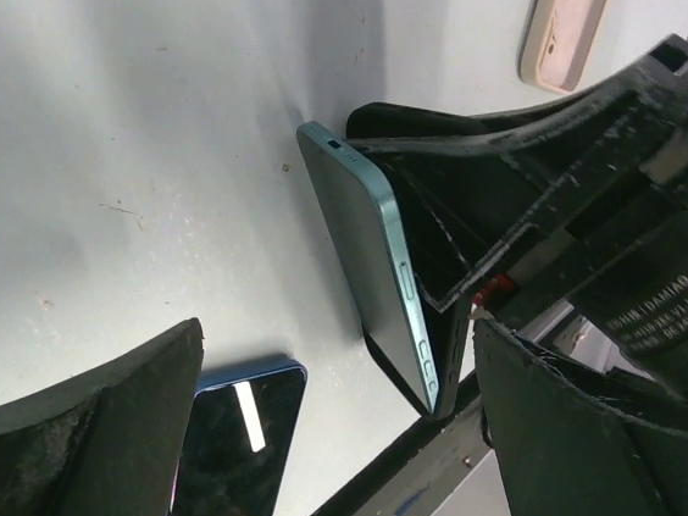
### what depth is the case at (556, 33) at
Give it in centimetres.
31.2 cm from the camera.

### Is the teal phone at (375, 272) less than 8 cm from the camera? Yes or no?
no

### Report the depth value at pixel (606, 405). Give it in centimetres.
The depth is 7.9 cm.

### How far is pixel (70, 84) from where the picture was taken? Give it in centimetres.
That's 14.1 cm.

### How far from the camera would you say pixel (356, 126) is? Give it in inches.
Somewhere near 8.5 in.

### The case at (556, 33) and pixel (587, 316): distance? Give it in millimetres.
Looks like 228 mm.

